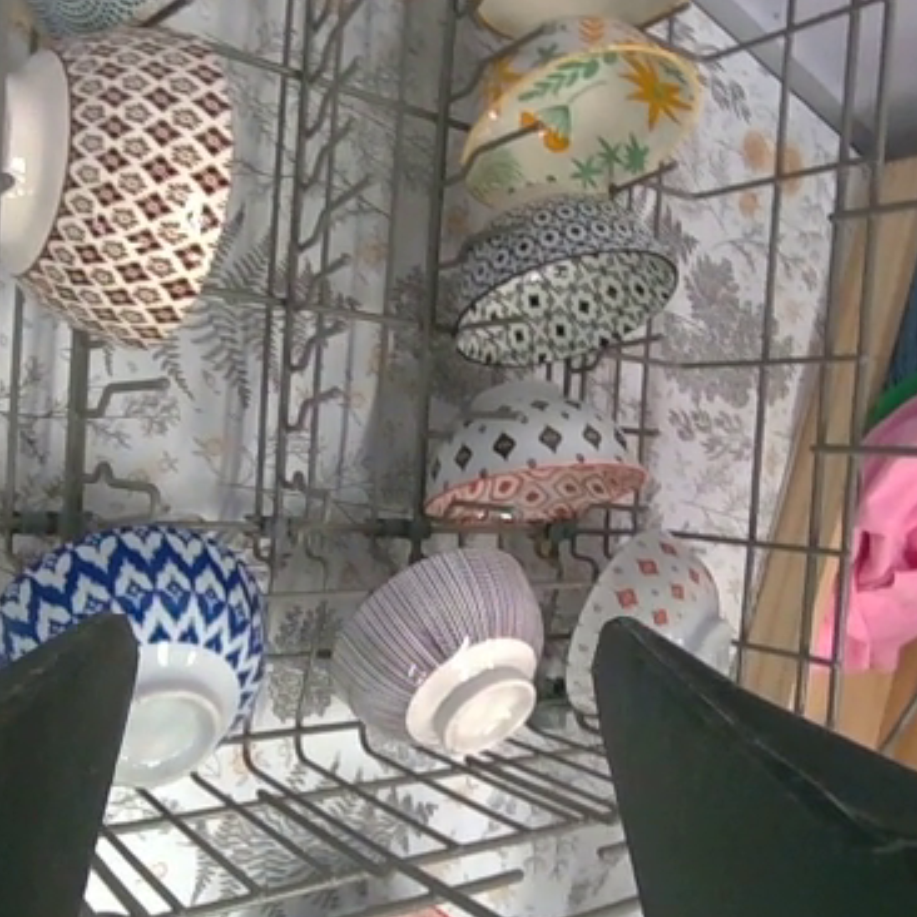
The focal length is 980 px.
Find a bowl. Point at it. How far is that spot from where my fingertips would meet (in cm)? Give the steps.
Where the fingertips would meet: pixel (359, 620), depth ≈ 14.9 cm
Bowl: pixel (186, 595), depth ≈ 36.2 cm
Ahead = object depth - fingertip depth = 36.2 - 14.9 = 21.3 cm
Right of the fingertips ≈ -7.0 cm
Down from the fingertips ≈ 1.7 cm
Straight-line distance = √(ahead² + right² + down²) = √(21.3² + (-7.0)² + 1.7²) = 22.5 cm
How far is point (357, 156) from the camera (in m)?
0.521
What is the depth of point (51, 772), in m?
0.111
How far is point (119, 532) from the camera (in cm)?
37.0
